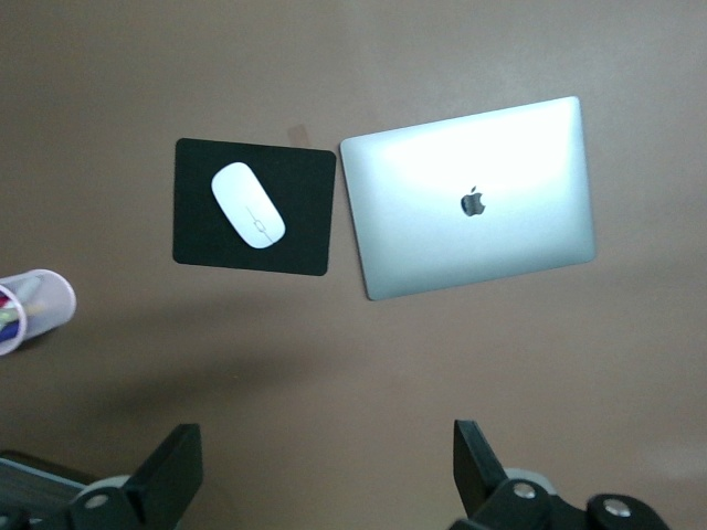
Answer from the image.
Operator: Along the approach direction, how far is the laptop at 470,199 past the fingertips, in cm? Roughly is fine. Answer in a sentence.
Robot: The fingertips would come level with the laptop at 470,199 after a forward move of 39 centimetres.
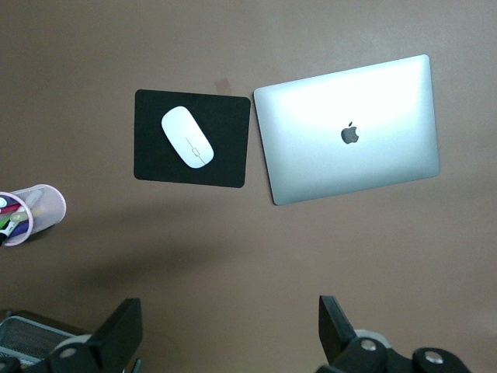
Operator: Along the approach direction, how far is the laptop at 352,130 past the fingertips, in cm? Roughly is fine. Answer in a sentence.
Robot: The fingertips would come level with the laptop at 352,130 after a forward move of 38 centimetres.
